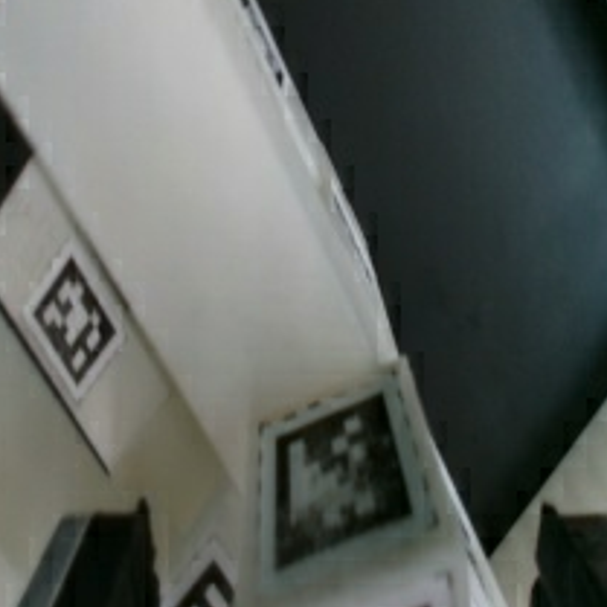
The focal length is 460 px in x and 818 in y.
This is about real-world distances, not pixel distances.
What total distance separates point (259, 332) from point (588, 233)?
164 millimetres

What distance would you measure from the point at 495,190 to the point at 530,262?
25 mm

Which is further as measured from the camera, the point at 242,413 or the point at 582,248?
the point at 582,248

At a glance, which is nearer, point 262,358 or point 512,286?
point 262,358

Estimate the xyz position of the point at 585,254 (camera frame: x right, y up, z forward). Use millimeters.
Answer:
(117, 12, 190)

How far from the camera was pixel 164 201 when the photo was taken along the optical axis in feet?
0.263

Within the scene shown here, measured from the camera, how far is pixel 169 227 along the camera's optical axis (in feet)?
0.266

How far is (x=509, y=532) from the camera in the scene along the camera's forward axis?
0.698 feet

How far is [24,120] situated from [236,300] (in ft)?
0.126

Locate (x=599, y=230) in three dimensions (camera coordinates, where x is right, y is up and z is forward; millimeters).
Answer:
(122, 17, 188)

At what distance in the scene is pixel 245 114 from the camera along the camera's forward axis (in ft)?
0.254

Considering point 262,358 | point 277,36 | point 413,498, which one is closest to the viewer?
point 413,498

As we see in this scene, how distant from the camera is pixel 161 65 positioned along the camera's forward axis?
0.248 feet

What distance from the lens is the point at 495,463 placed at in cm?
20.9

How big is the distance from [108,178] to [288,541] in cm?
4.6

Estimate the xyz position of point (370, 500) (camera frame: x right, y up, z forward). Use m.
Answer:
(0.010, -0.016, 0.068)

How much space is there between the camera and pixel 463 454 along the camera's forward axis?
208 millimetres

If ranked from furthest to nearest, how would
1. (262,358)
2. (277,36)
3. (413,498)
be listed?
(277,36) > (262,358) > (413,498)

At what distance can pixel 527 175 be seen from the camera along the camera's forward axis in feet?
0.598

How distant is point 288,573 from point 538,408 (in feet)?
0.577

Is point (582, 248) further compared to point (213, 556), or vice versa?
point (582, 248)

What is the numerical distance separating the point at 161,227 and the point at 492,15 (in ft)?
0.460

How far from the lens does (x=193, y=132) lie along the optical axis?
7.8 cm
